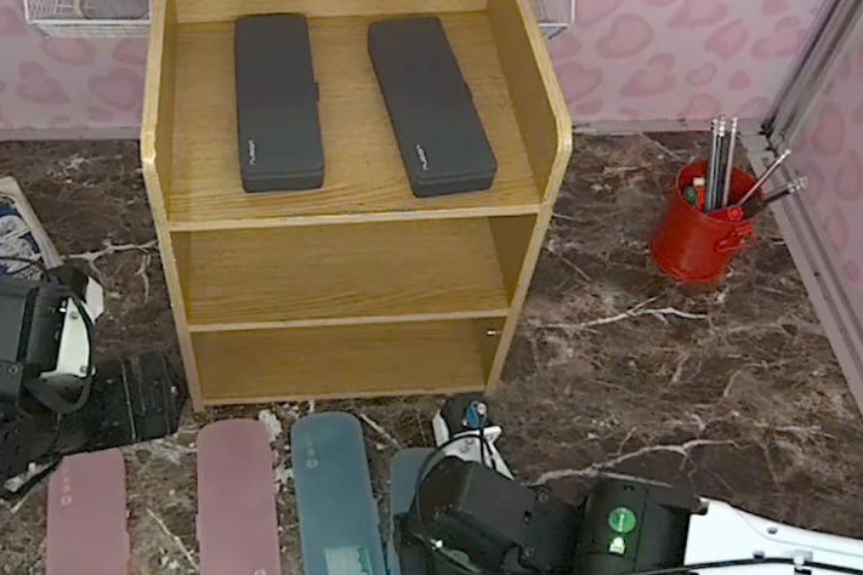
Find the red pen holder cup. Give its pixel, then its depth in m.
(708, 216), 1.023 m
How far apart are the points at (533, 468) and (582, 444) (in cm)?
6.0
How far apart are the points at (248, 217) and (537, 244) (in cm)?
24.9
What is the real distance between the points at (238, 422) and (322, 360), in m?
0.111
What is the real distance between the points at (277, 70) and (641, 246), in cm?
55.4
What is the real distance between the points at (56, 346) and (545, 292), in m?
0.637
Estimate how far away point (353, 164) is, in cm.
76.4
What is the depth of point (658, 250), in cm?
109.7
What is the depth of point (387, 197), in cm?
74.2
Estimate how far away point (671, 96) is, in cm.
123.8
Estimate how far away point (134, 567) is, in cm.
86.8
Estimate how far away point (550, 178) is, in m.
0.709
